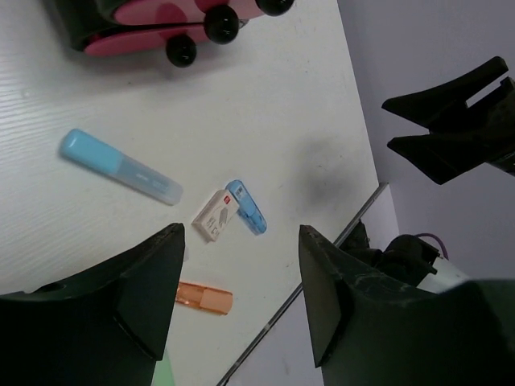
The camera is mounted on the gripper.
Which one is closer up, the white eraser seen at (222,207) or the round black knob seen at (220,20)? Answer in JSON. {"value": "round black knob"}
The white eraser seen at (222,207) less wide than 0.68 inches? Answer in JSON. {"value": false}
Determine the length of the white eraser seen at (222,207). Report lengths in inches. A rough figure will do. Answer in JSON. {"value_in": 2}
